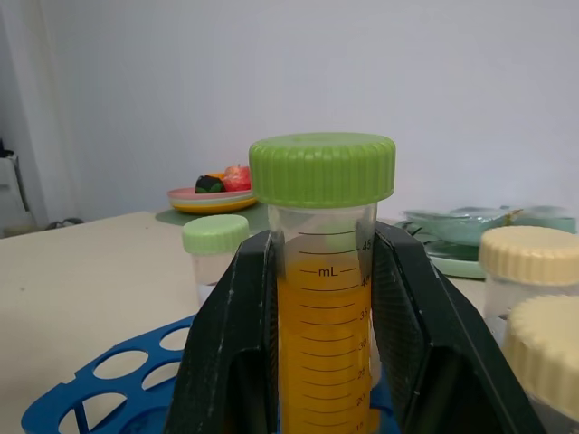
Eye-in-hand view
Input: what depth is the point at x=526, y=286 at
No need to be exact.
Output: 0.13m.
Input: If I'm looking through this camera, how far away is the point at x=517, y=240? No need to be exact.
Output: 0.13m.
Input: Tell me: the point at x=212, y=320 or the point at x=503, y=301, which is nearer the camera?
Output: The point at x=212, y=320.
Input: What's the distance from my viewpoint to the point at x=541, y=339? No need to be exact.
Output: 0.08m.
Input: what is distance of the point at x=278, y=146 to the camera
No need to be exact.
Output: 0.07m.
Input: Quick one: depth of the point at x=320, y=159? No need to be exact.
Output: 0.07m.
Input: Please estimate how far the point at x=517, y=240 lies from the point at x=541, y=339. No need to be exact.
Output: 0.07m.
